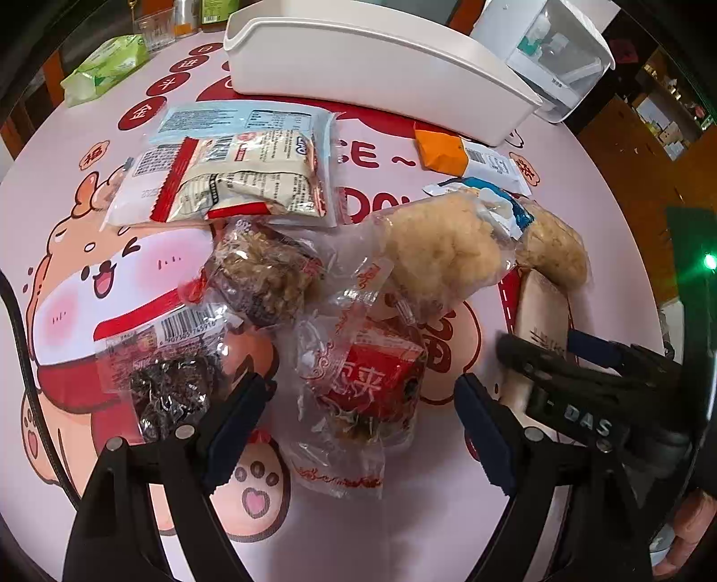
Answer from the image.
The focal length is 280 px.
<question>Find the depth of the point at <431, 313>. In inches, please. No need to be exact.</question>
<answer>6 in</answer>
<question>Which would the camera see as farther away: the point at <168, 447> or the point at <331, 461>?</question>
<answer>the point at <331, 461></answer>
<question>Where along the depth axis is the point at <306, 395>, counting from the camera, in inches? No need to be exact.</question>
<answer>5 in</answer>
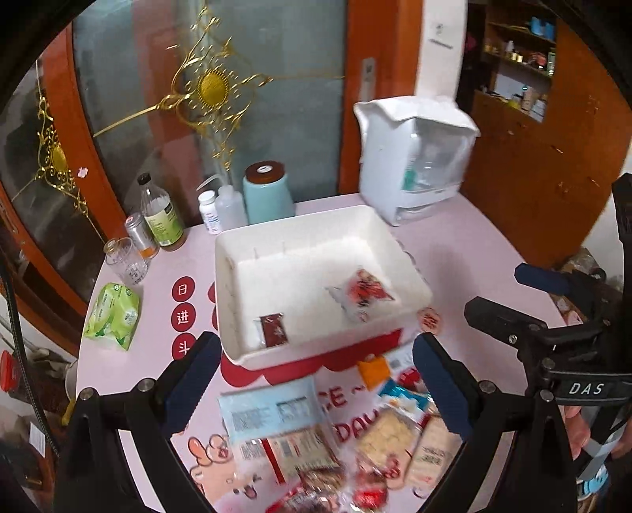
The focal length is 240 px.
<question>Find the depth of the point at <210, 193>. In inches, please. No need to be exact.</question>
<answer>19 in</answer>
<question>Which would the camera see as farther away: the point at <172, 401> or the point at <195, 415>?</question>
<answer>the point at <195, 415></answer>
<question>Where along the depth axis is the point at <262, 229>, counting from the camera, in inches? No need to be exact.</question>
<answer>18 in</answer>
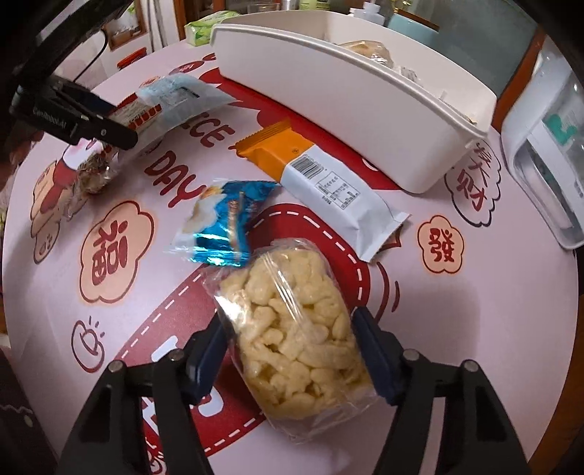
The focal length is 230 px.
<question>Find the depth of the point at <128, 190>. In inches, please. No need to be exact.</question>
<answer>6 in</answer>
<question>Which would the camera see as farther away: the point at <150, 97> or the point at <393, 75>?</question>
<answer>the point at <150, 97></answer>
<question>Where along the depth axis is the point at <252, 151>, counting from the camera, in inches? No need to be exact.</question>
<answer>6 in</answer>
